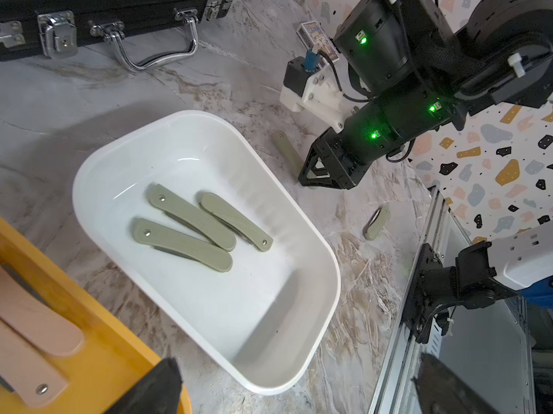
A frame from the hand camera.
Q1. Determine the axial distance between the fingertips and the white tub at column 255, row 313. Use centimetres. Reply in plain English.
A1. Counting only the direction the gripper points, the white tub at column 255, row 313 is ahead of the jaw tips by 15.4 centimetres.

Q2. Which direction along each gripper axis, and how far, to get the fingertips on the black briefcase at column 22, row 19 in centimetres? Reply in plain English.
A2. To land the fingertips on the black briefcase at column 22, row 19, translate the gripper 21.5 centimetres to the left, 12.9 centimetres up and 18.5 centimetres forward.

Q3. I need to center on the white tub at column 255, row 313. Shift left or right? Reply in plain English.
A3. In this image, the white tub at column 255, row 313 sits on the gripper's left.

